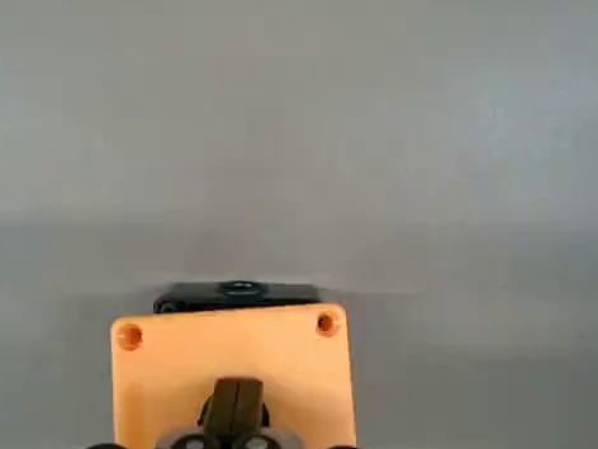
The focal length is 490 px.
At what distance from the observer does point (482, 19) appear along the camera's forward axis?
0.743 ft

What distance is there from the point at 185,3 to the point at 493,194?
0.536 feet

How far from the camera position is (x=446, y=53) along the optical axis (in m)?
0.226

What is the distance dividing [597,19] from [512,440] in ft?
0.649

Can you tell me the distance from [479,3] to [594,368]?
0.178 m

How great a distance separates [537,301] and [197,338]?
0.166 meters

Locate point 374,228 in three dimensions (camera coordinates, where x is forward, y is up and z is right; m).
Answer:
(0.229, -0.002, 0.034)

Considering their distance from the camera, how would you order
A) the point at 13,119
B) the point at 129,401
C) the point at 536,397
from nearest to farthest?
the point at 129,401 → the point at 13,119 → the point at 536,397

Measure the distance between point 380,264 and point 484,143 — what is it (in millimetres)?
72

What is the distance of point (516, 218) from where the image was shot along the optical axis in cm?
23.3

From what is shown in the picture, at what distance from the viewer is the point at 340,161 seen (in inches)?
8.92

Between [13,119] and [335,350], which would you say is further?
[13,119]

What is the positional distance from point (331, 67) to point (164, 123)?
0.079m

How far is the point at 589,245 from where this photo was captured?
23.6cm

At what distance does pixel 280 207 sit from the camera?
0.226 metres

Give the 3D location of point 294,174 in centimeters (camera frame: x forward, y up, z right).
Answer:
(22.6, 2.3, -0.2)

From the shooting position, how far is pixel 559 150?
0.232 metres

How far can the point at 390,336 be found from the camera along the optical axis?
233 mm

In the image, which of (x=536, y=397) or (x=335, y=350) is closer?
(x=335, y=350)

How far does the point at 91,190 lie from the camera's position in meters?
0.221

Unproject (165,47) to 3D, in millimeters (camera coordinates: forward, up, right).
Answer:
(219, 79, -60)

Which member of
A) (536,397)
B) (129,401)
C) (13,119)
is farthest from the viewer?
(536,397)
